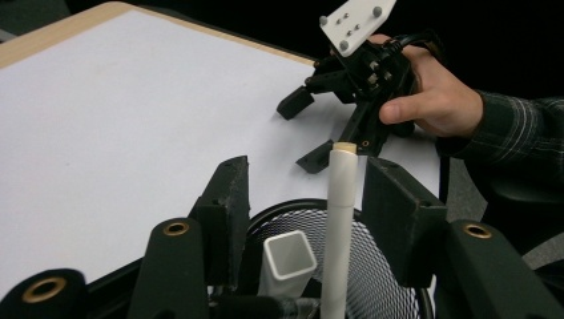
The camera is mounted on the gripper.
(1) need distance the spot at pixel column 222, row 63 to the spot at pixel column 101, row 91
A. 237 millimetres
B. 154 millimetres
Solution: B.
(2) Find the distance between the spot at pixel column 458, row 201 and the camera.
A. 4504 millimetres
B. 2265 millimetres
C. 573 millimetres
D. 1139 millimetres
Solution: D.
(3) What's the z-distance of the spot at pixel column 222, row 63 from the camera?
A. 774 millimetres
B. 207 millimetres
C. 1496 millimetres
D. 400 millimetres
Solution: D.
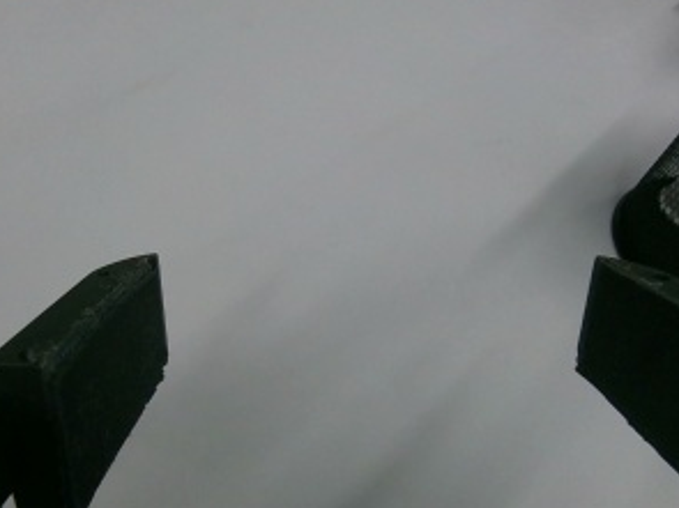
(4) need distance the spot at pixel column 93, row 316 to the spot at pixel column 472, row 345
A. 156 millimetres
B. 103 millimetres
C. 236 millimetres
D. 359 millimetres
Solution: A.
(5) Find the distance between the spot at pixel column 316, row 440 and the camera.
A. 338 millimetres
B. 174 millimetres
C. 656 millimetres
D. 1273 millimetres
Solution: B.
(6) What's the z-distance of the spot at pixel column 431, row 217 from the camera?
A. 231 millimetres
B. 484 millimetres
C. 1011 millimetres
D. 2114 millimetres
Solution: A.
